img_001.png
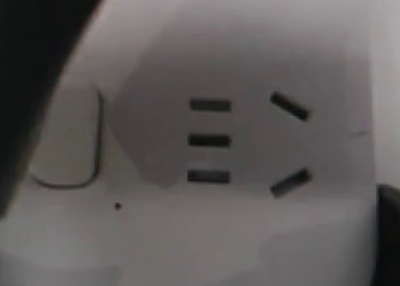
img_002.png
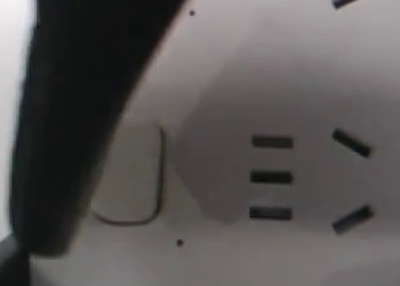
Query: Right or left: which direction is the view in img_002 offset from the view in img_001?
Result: left
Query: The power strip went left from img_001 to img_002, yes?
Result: no
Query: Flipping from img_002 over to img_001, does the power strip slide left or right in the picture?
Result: left
